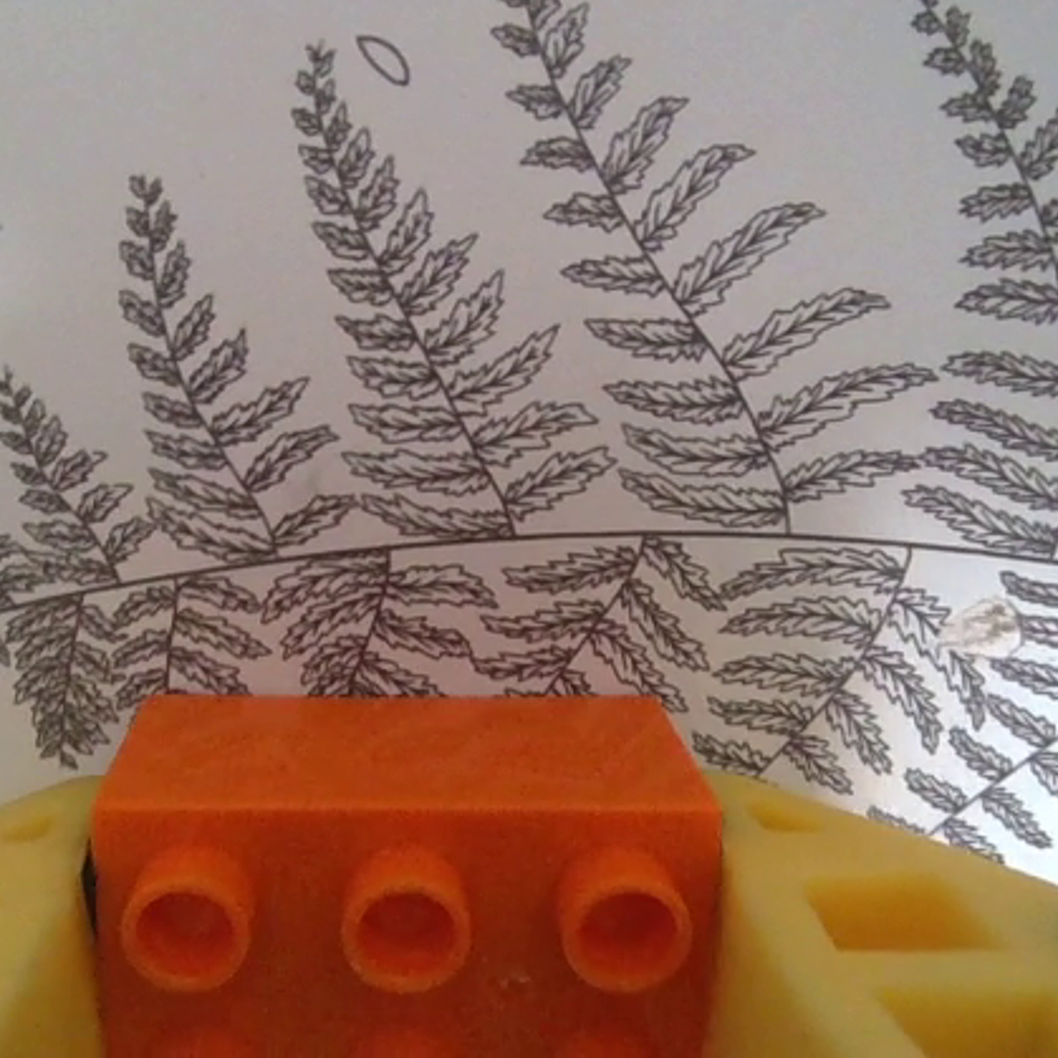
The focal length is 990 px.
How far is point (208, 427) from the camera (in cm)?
8.7
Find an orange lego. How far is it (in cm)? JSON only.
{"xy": [397, 879], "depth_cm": 7.0}
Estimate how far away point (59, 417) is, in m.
0.087
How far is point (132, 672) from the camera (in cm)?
9.2
